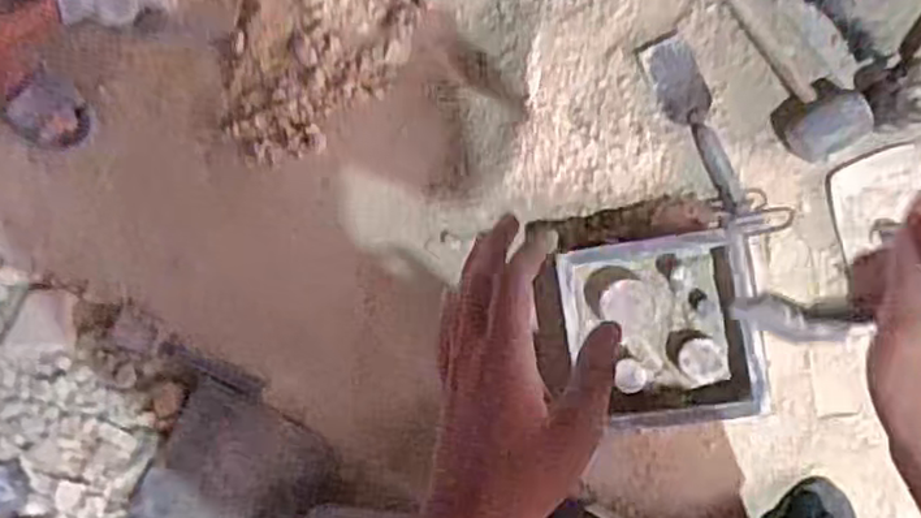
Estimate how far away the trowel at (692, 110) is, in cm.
116.0
